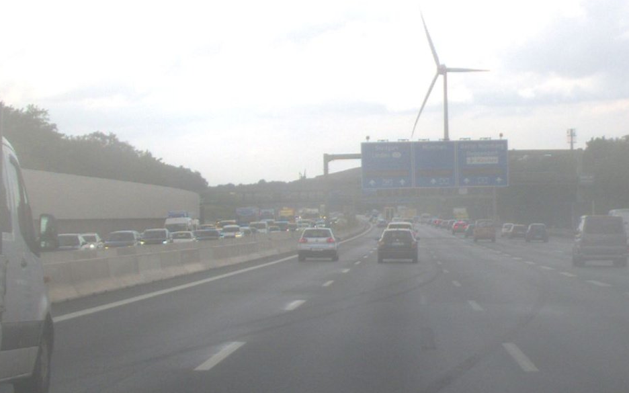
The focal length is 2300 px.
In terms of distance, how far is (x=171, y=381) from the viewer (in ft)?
74.1

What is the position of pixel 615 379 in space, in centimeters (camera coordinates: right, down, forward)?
(302, 183, 2296)

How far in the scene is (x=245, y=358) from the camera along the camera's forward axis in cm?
2662

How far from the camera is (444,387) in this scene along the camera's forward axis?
21653 mm

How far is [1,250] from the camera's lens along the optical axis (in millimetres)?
16761

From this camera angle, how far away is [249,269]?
7685 centimetres

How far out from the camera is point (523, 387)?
21.9 meters

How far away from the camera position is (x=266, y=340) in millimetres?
30091

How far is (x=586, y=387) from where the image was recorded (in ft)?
71.4

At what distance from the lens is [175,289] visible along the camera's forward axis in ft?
174
